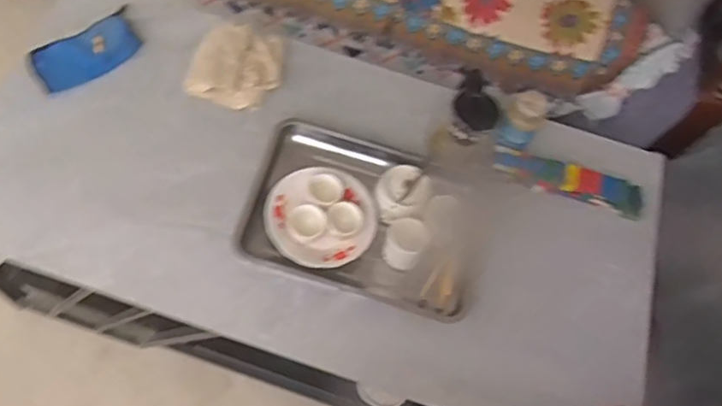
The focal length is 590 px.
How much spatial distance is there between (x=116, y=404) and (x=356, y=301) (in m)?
0.679

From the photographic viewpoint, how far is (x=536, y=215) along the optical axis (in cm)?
106.1

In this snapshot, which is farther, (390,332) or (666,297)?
(666,297)

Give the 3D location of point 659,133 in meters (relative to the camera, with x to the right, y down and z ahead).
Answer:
(0.673, -0.152, 1.429)

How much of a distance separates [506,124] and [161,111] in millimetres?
596

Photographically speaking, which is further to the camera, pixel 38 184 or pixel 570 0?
pixel 570 0

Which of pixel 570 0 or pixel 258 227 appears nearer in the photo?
pixel 258 227

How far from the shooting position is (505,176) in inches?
41.44

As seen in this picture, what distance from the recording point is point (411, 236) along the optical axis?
936 mm

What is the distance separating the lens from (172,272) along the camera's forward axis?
0.913 metres

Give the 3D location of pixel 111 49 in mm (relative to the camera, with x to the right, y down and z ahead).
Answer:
(-450, -276, 1052)

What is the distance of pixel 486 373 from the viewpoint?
0.906m

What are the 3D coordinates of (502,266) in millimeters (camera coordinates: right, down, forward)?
(232, 108, 1005)

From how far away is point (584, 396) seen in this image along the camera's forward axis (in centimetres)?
94.4

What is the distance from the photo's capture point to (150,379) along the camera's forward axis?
1245mm

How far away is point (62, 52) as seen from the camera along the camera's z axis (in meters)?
1.033

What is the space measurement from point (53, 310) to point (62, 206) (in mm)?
448

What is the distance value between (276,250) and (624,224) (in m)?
0.616

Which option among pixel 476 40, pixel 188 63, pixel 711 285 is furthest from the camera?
pixel 476 40

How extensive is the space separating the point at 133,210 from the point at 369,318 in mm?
422

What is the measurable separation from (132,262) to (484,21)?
902 millimetres

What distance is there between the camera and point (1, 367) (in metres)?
1.218

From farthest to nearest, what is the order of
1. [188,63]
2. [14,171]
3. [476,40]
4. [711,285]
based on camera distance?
[476,40] > [711,285] > [188,63] > [14,171]
